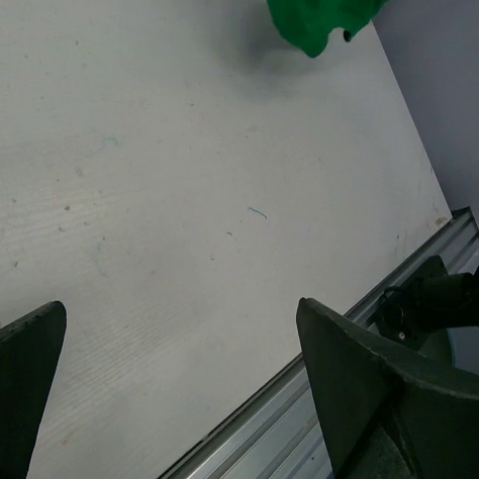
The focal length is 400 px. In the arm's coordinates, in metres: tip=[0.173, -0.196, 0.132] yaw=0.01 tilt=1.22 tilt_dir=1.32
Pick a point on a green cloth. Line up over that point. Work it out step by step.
Green cloth: at (305, 18)
Going straight down, the gripper lands at: (74, 326)
Offset right in the picture ≈ 0.145 m
Offset up in the picture ≈ 0.258 m
Picture right, in the arm's axes = (cos(yaw), sin(yaw)) = (cos(0.01), sin(0.01)) = (1.000, 0.010)
Picture up, in the arm's axes = (-sin(yaw), cos(yaw)) = (-0.010, 1.000)
Move = offset right · picture right + offset up · picture up = 0.145 · (1.000, 0.010) + 0.258 · (-0.010, 1.000) = (0.142, 0.259) m
New position = tip + move = (0.173, -0.196) + (0.142, 0.259) = (0.315, 0.063) m
Length of the move = √(0.142² + 0.259²) = 0.295 m
Lined up before moving (within 0.02 m)? 0.295 ≥ 0.02, so no
